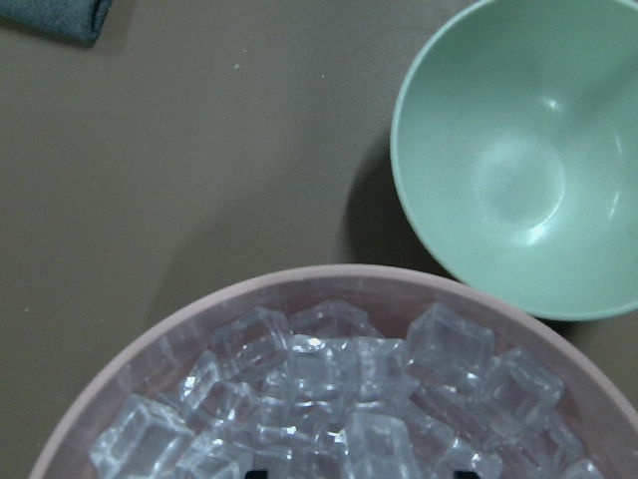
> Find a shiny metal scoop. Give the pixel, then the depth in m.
I can't answer that: there isn't a shiny metal scoop in the photo.
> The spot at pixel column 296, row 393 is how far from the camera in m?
approximately 0.164 m
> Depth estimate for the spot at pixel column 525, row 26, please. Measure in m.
approximately 0.200 m
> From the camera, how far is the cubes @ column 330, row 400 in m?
approximately 0.163 m
